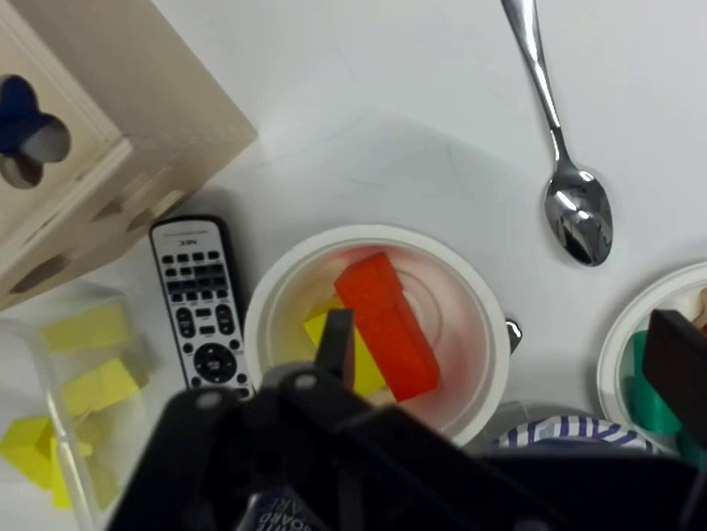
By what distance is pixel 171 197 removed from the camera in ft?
1.088

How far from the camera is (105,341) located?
1.290 feet

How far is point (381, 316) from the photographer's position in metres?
0.313

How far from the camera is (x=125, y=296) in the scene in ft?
1.289

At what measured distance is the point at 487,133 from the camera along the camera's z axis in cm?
32.5

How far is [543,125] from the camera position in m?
0.319

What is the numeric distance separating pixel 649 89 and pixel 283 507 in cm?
31.3

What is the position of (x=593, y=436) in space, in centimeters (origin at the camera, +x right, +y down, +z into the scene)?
(14.4, 10.3, 31.5)

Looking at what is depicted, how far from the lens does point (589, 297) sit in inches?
13.47

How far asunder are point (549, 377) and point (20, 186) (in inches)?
12.54

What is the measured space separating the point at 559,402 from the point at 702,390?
0.256m

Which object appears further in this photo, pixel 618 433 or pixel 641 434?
pixel 641 434

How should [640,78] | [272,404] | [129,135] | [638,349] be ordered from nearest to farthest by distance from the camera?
[272,404] < [129,135] < [640,78] < [638,349]

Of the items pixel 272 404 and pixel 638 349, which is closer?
pixel 272 404

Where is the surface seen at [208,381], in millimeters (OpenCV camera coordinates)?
(-97, 78, 371)

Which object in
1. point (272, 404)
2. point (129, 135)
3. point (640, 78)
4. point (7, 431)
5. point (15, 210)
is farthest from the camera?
point (7, 431)

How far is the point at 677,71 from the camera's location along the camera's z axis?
29.9 centimetres

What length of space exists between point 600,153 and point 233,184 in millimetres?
231

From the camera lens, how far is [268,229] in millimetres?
363

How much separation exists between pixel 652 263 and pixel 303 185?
228mm

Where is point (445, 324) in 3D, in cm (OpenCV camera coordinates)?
(5.6, 3.6, 32.8)

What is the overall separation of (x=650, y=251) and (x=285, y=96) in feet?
0.816

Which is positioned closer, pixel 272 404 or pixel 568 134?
pixel 272 404
